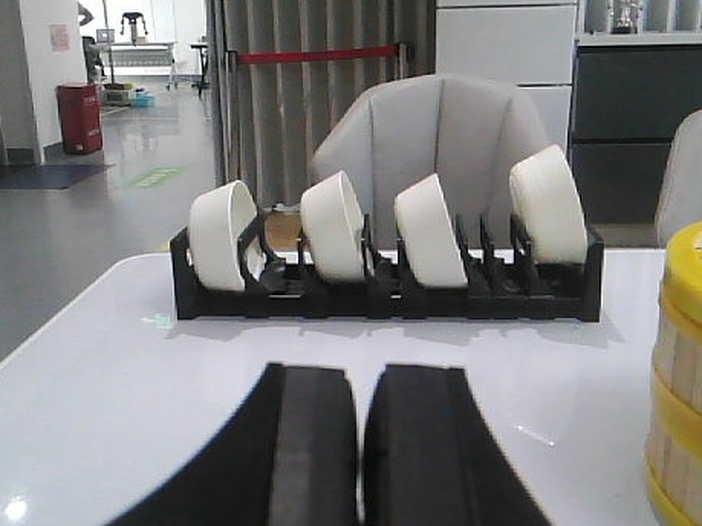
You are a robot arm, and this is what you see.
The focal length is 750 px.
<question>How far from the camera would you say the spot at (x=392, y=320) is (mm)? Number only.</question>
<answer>721</answer>
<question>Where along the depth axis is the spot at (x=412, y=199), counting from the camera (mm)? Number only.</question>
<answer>716</answer>
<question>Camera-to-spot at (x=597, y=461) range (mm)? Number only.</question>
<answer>488</answer>
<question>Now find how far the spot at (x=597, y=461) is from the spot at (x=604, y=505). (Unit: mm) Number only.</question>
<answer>49</answer>
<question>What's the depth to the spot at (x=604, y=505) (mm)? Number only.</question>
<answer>443</answer>
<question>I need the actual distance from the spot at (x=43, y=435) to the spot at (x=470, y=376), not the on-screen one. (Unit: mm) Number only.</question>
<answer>320</answer>
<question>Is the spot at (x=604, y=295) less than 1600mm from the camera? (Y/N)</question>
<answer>Y</answer>
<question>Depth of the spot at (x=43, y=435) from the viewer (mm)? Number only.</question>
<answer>537</answer>
